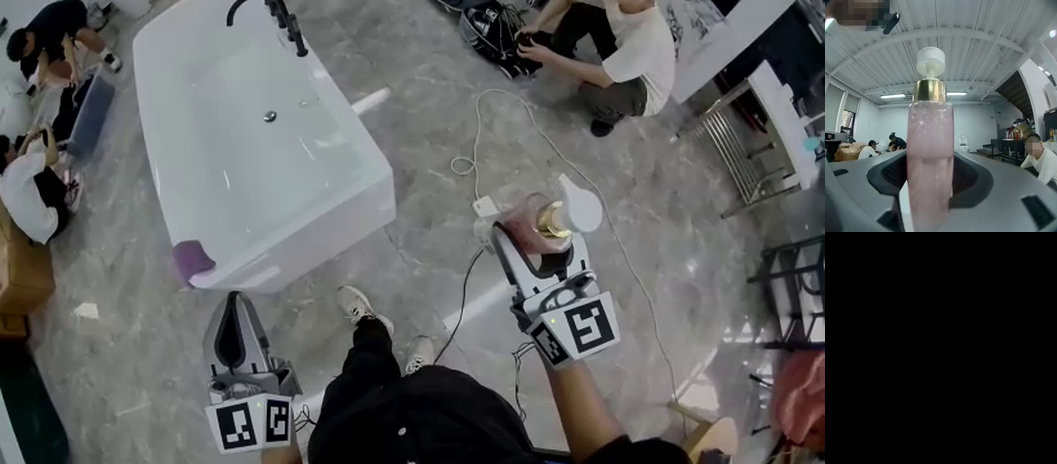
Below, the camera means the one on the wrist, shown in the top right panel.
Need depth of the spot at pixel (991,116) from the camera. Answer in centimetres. roughly 414.1 centimetres
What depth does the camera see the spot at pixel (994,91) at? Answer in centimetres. roughly 288.6 centimetres
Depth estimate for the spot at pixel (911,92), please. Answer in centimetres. roughly 316.5 centimetres
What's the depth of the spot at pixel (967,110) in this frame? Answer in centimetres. roughly 412.2 centimetres
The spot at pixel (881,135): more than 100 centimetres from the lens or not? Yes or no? yes
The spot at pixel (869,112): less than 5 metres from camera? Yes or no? yes
